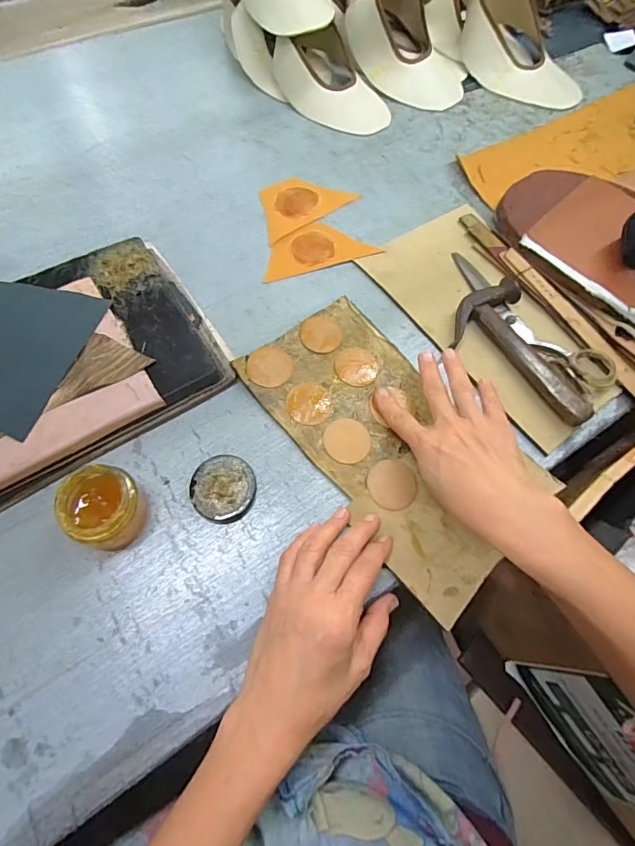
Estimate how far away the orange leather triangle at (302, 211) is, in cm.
60.3
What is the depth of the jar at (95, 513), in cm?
36.7
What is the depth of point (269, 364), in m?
0.46
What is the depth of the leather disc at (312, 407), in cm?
44.9
